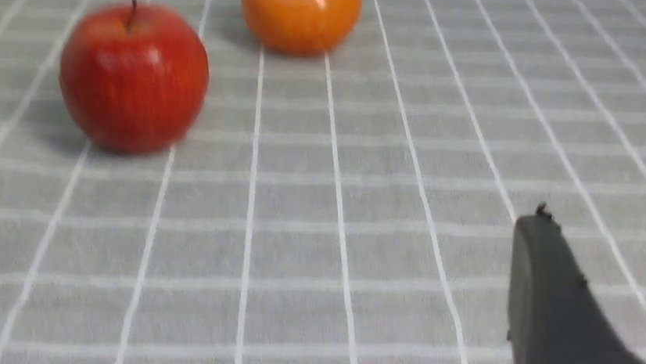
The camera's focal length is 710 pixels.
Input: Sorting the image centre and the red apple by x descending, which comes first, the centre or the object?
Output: The centre
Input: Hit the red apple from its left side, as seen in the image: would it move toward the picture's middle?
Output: Yes
